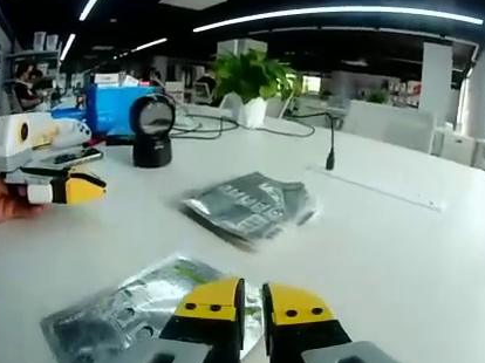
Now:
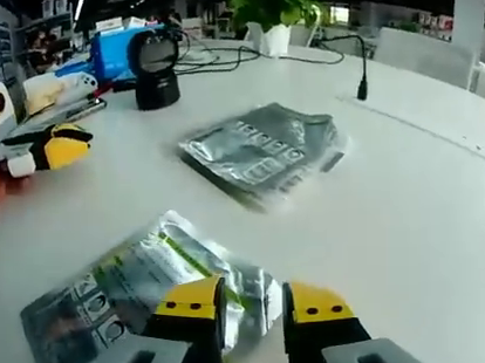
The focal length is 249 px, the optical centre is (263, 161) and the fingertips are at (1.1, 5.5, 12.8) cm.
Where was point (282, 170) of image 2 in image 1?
[267, 223]
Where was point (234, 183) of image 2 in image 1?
[230, 231]
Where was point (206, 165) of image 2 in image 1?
[205, 217]
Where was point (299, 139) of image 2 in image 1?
[278, 202]
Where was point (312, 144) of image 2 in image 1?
[289, 205]
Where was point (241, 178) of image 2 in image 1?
[235, 228]
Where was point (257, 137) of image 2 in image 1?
[245, 199]
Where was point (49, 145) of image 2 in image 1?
[69, 183]
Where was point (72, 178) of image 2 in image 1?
[80, 215]
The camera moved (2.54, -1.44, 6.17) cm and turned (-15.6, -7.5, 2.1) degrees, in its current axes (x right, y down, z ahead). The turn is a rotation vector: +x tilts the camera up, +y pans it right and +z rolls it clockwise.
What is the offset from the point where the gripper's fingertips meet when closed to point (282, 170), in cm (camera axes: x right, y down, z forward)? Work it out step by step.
Match in image 1: (267, 223)
Lens distortion: small
With the camera's turn undone = (267, 223) rotated by (15.6, 7.5, -2.1) degrees = (300, 153)
Shift in x = 300 − 282 = 18 px
Pixels from centre = 300 − 263 = 37 px
Depth = (focal length × move right − pixels from centre × move ahead) ÷ shift = (249 × 2.54 − 37 × 6.17) ÷ 18 = (632.46 − 228.29) ÷ 18 = 404.17 ÷ 18 = 22.5 cm
Right of the camera = (x − centre x) × depth ÷ focal length = (282 − 263) × 22.5 ÷ 249 = 1.7 cm
Down from the camera = (y − centre y) × depth ÷ focal length = (170 − 161) × 22.5 ÷ 249 = 0.8 cm
Offset = (right, down, depth) − fingertips = (1.7, 0.8, 22.5) − (1.1, 5.5, 12.8) = (0.6, -4.7, 9.7) cm
Would closing now pinch that exact spot? no
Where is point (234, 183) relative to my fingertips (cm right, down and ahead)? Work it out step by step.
Match in image 1: (230, 231)
Lens distortion: small
With the camera's turn undone = (230, 231) rotated by (15.6, 7.5, -2.1) degrees = (265, 162)
Shift in x = 265 − 234 = 31 px
Pixels from centre = 265 − 263 = 2 px
Depth = (focal length × move right − pixels from centre × move ahead) ÷ shift = (249 × 2.54 − 2 × 6.17) ÷ 31 = (632.46 − 12.34) ÷ 31 = 620.12 ÷ 31 = 20.0 cm
Right of the camera = (x − centre x) × depth ÷ focal length = (234 − 263) × 20.0 ÷ 249 = -2.3 cm
Down from the camera = (y − centre y) × depth ÷ focal length = (183 − 161) × 20.0 ÷ 249 = 1.8 cm
Offset = (right, down, depth) − fingertips = (-2.3, 1.8, 20.0) − (1.1, 5.5, 12.8) = (-3.4, -3.7, 7.2) cm
Would closing now pinch that exact spot? no
